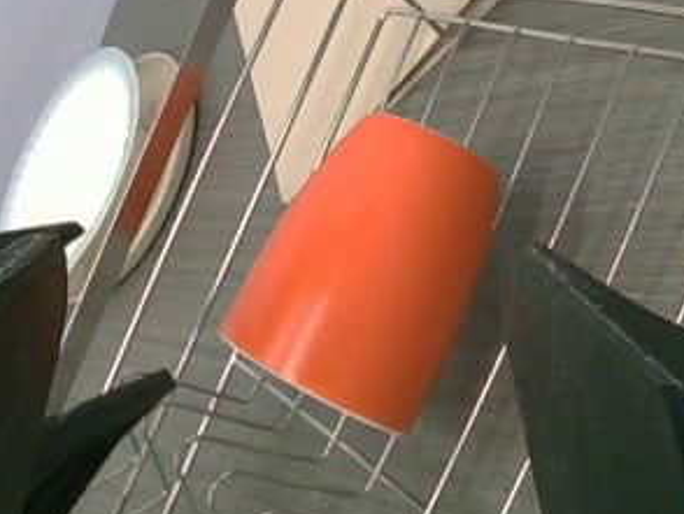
depth at the smooth orange cup near (350,308) (cm): 31.3
width of the smooth orange cup near (350,308) (cm): 7.6
